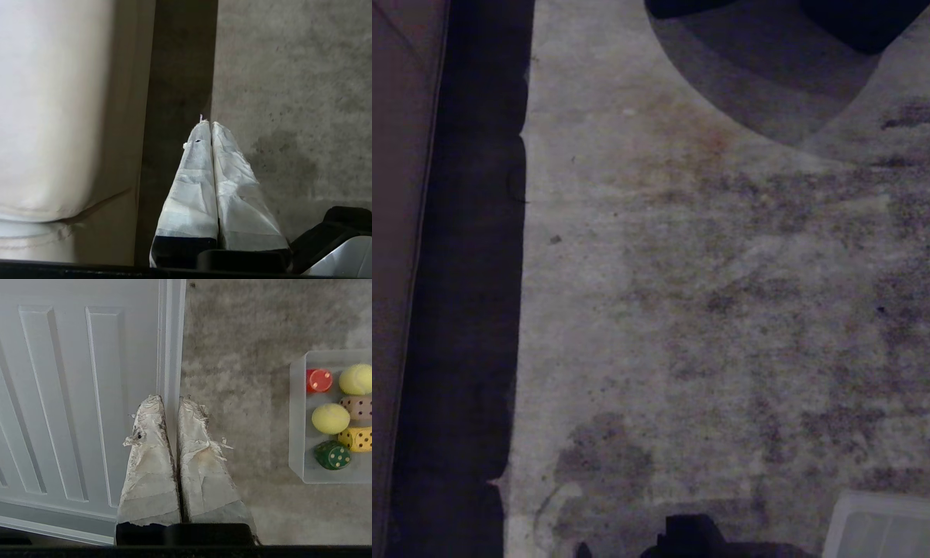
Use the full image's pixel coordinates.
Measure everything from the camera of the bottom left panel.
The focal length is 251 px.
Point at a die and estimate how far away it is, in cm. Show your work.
Position in the image: (360, 408)
Opposite edges: (358, 396), (358, 419)
Span in pixels = 419 − 396 = 23 px
Physical span ≈ 4.8 cm
Distance = focal length × physical span / span in pixels = 251 × 4.8 / 23 = 52.4 cm
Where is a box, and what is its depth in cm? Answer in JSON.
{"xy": [298, 434], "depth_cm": 52.1}
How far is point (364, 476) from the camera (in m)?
0.516
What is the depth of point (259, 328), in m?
0.562
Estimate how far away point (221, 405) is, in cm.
57.8
